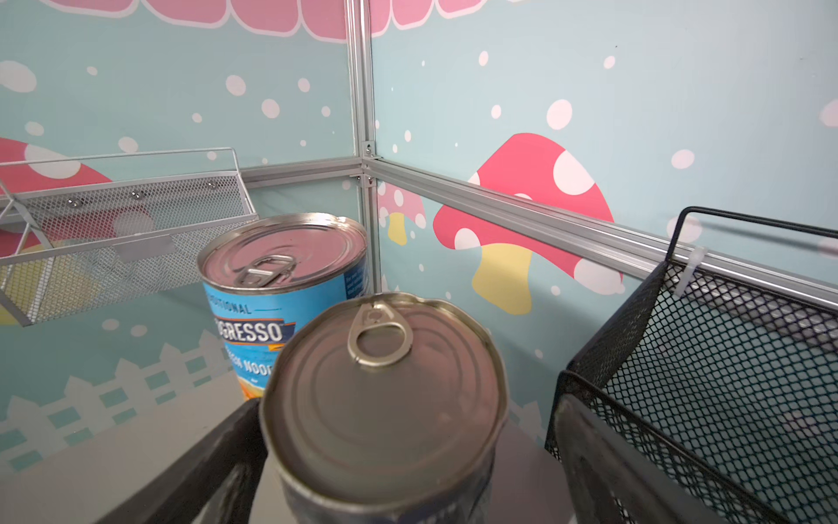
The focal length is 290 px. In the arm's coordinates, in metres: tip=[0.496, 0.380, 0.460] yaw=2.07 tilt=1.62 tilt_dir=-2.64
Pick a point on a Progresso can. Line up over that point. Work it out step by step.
Progresso can: at (280, 268)
Going straight down, the gripper lands at: (408, 417)
Gap right in the image ≈ -0.062 m
Gap up in the image ≈ 0.060 m
Image right, in the arm's axes = (cos(yaw), sin(yaw)) = (cos(2.07), sin(2.07)) = (-0.479, 0.878)
Image up, in the arm's axes = (-sin(yaw), cos(yaw)) = (-0.878, -0.479)
Move = gap right · image right + gap up · image up = -0.062 · (-0.479, 0.878) + 0.060 · (-0.878, -0.479) = (-0.023, -0.083) m
New position = tip + move = (0.496, 0.380) + (-0.023, -0.083) = (0.473, 0.297) m
Distance to move = √((-0.023)² + (-0.083)²) = 0.086 m
Lined up before the move (within 0.02 m)? 0.086 ≥ 0.02, so no
